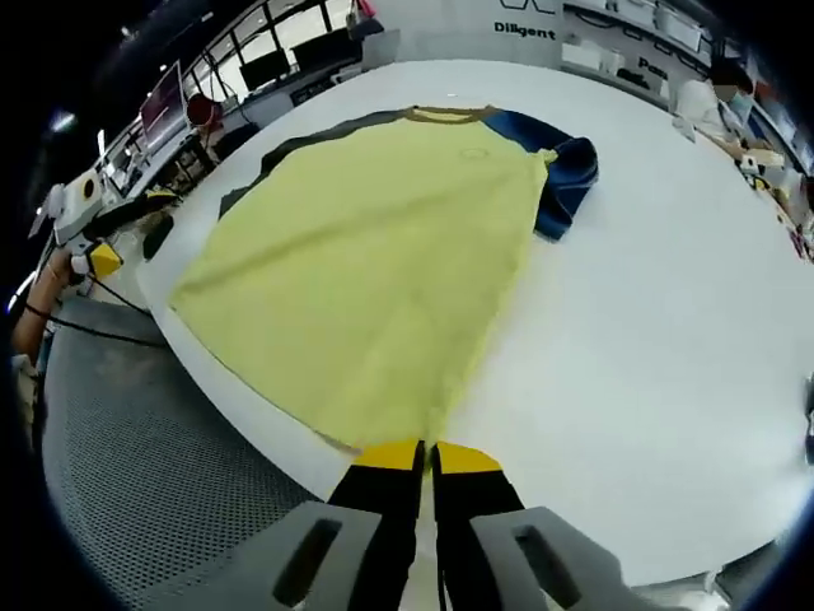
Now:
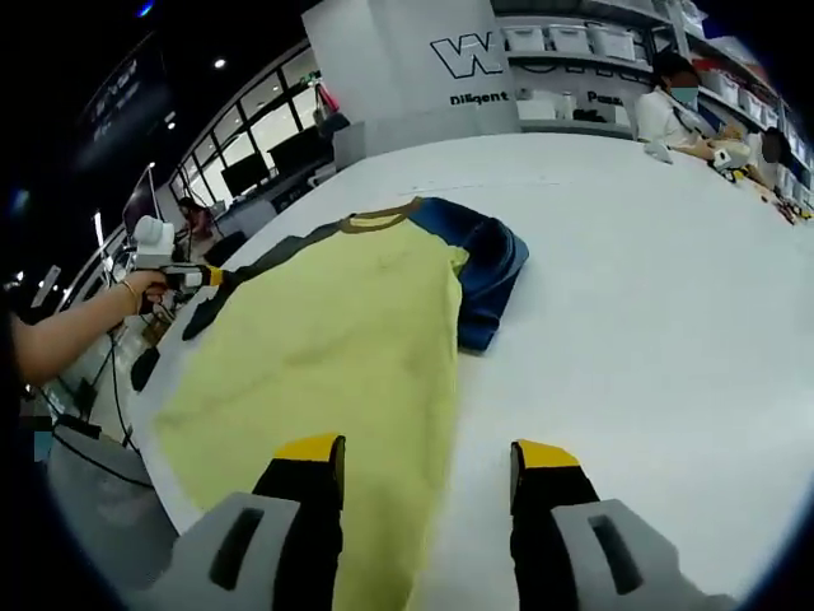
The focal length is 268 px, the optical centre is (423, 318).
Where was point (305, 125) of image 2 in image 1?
[335, 26]
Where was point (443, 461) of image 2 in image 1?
[438, 262]
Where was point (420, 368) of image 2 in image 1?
[430, 205]
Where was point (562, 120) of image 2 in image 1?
[605, 73]
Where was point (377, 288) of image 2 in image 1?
[401, 156]
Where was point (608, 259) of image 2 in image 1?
hidden
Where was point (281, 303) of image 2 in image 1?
[314, 164]
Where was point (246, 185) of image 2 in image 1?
[264, 79]
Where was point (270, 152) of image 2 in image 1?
[293, 49]
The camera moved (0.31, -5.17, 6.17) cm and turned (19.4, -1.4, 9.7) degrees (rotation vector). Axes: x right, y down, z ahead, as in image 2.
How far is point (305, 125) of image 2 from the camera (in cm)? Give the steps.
Same point in image 1: (335, 26)
Lens distortion: too large to triangulate
Estimated depth ≈ 262.9 cm
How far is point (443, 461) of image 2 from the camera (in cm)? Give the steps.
Same point in image 1: (438, 262)
Lens distortion: too large to triangulate
Estimated depth ≈ 12.4 cm
